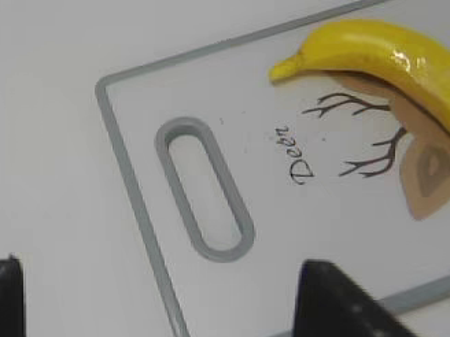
Input: If air were blown at the banana from the photo's middle outward, which way would the banana be pushed, right or left?
Output: Right
Input: Scanning the photo from top to bottom, which of the banana or the deer drawing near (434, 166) would you reach first?
Output: The banana
Input: If the image is revealed gradually from the bottom up, which of the banana or the deer drawing appears first?
Output: The deer drawing
Input: Which side of the banana would you tap to send it away from the middle of the picture, left or right?
Output: Left
Input: From the camera's view, which way would the deer drawing have to be slid to move it away from the gripper, left or right?
Output: Right
